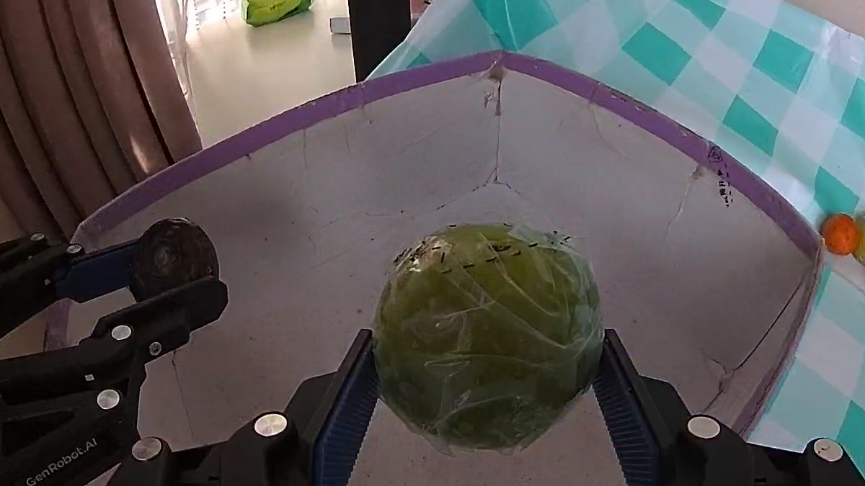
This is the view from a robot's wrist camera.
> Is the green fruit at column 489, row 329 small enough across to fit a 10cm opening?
Yes.
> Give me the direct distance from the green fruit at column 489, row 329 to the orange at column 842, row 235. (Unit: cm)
Approximately 37.8cm.
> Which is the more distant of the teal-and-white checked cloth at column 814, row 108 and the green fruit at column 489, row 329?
The teal-and-white checked cloth.
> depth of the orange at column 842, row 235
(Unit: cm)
Approximately 30.0cm.
